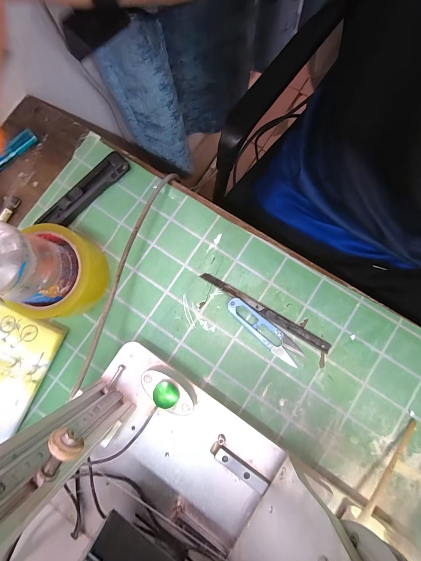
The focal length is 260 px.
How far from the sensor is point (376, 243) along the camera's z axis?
35.5 cm

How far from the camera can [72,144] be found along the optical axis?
33.4 cm

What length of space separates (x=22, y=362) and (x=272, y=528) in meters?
0.291

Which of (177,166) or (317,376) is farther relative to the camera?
(177,166)

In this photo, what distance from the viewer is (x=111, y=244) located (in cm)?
31.7

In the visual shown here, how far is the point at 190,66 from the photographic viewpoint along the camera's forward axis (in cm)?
52.2

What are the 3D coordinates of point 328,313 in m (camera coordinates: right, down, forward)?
(0.137, 0.038, 0.301)

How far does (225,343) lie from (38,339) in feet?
0.686

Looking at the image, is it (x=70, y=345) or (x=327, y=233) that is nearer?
(x=70, y=345)

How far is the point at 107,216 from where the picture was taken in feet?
1.050

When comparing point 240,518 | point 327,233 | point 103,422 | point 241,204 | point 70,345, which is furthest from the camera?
point 241,204

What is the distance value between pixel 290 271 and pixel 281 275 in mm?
12

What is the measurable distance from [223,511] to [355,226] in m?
0.366

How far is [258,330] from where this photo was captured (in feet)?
0.979

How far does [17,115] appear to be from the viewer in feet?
1.116

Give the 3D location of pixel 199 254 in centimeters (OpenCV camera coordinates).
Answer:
(-1.3, -3.3, 31.1)

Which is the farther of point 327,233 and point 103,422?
point 327,233

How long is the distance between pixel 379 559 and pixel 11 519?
0.624 feet

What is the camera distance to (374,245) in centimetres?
36.1

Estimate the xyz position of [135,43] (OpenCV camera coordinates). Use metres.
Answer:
(-0.098, -0.308, 0.321)

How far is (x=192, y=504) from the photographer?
0.263 meters

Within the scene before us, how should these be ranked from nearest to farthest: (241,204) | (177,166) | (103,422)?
(103,422) < (241,204) < (177,166)

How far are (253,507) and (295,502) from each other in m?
0.071
